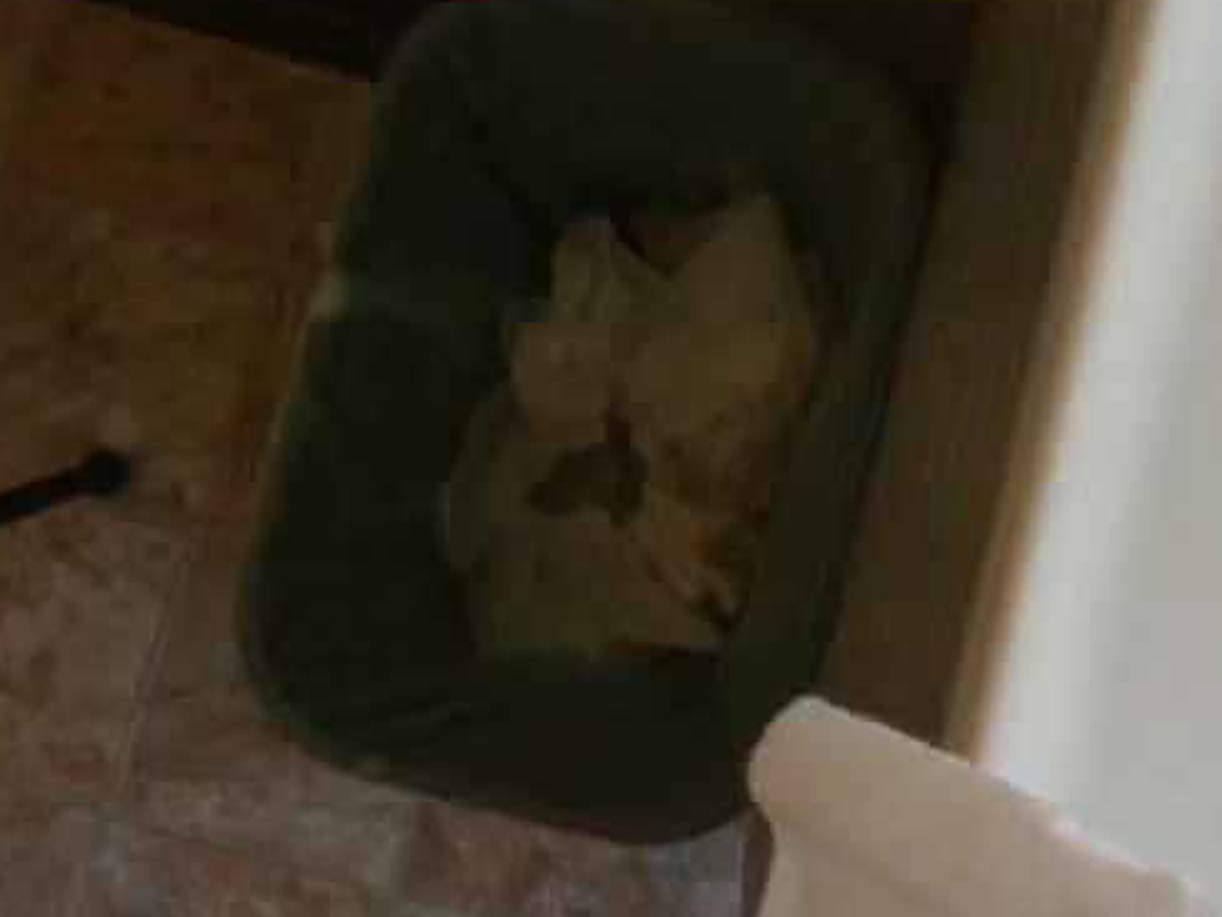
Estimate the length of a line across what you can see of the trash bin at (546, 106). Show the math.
Real size ≈ 37.4 cm
Opposite edges: (489, 806), (676, 6)
Size in the image = √((676 - 489)² + (806 - 6)²) = 822 px
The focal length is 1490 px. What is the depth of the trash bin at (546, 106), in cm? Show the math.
Depth = focal length · real size / size in the image = 1490 · 37.4 / 822 = 67.8 cm
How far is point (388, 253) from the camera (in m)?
0.72
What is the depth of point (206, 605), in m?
1.06
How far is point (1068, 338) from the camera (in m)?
0.24
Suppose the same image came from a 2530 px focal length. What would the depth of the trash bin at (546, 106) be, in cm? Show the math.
Depth = focal length · real size / size in the image = 2530 · 37.4 / 822 = 115.1 cm
